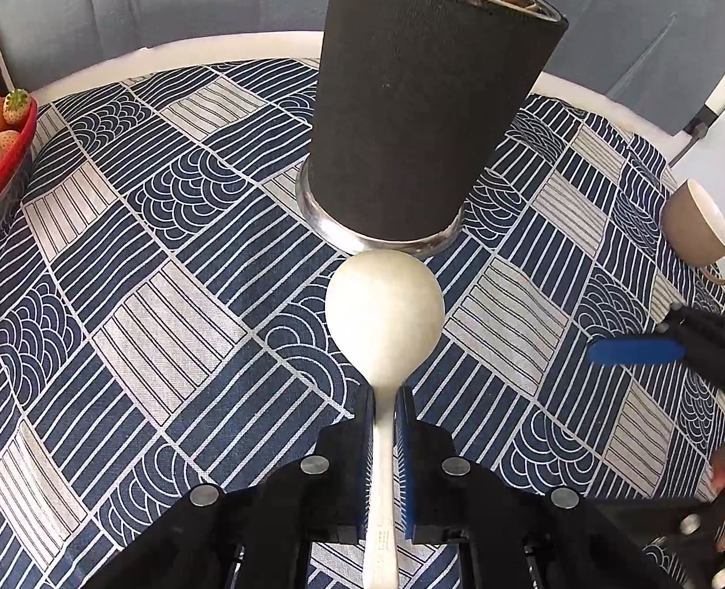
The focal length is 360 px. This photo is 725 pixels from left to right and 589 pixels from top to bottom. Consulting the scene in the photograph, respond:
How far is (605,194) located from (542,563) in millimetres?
375

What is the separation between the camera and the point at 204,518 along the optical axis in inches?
2.30

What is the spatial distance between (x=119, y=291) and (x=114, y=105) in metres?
0.22

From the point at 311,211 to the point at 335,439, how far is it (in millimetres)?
161

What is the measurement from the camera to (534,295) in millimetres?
227

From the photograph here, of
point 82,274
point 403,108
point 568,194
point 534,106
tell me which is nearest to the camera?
point 403,108

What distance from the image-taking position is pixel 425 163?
0.16 m

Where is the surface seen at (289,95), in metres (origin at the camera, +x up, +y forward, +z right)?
(0.180, 0.281, -0.068)

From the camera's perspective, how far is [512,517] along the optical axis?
57 millimetres

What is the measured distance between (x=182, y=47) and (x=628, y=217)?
547 millimetres

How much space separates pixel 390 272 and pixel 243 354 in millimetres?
102

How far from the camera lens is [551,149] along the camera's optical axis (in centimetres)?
31.7

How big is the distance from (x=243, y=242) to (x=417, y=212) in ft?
0.34

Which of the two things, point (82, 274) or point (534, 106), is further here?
point (534, 106)

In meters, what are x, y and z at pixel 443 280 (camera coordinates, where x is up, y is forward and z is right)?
(0.009, 0.220, 0.051)

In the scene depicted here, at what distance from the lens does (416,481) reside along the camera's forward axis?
7.3 cm

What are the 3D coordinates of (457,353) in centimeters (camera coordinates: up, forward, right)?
(-3.4, 20.0, 5.5)

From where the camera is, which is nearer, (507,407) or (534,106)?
(507,407)

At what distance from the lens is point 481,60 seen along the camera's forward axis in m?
0.10

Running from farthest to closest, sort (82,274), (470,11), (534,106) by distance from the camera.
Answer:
1. (534,106)
2. (82,274)
3. (470,11)

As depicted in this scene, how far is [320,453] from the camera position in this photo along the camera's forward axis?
0.09 metres

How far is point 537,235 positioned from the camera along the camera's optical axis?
25.3cm

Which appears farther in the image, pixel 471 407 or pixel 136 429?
pixel 471 407
